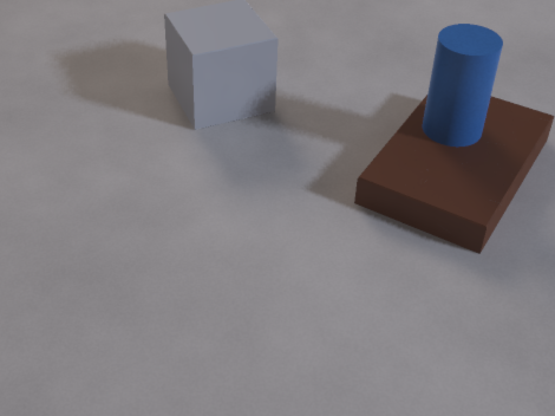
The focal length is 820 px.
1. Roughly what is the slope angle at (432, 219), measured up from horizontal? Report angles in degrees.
90
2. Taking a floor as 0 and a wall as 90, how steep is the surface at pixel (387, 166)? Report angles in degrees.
0
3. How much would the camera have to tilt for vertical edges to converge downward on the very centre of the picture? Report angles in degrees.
48
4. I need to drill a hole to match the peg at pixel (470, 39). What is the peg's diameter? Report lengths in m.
0.02
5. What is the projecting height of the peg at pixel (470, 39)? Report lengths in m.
0.04
